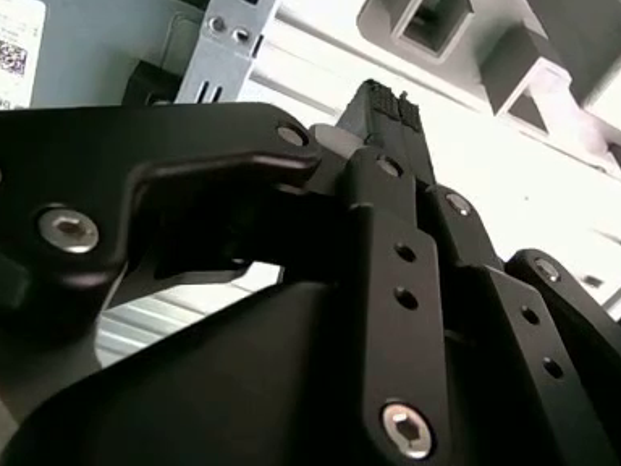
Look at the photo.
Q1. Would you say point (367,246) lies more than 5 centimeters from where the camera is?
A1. yes

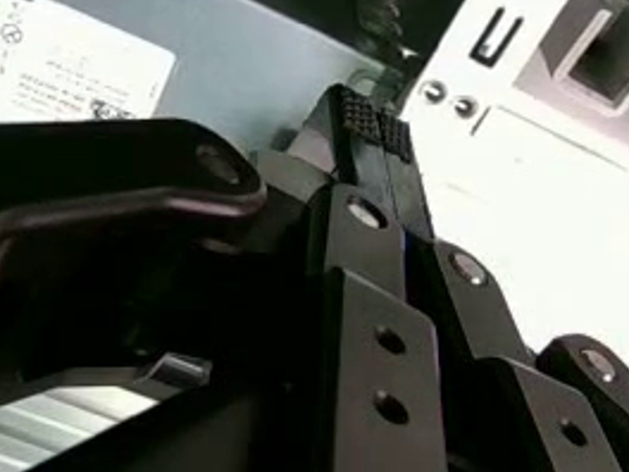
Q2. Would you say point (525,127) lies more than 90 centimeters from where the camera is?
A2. no

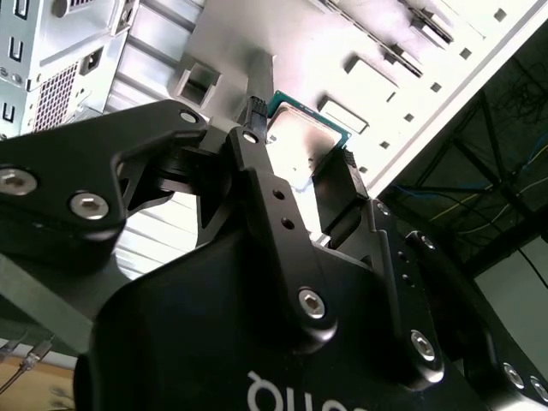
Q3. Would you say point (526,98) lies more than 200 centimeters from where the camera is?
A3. no

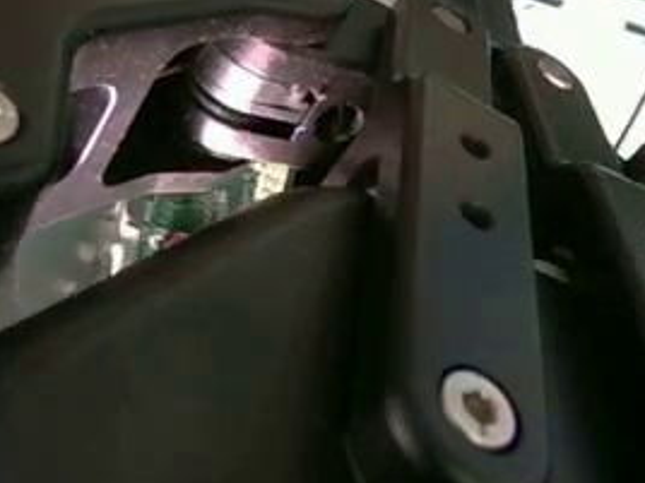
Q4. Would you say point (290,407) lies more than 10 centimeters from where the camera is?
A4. no

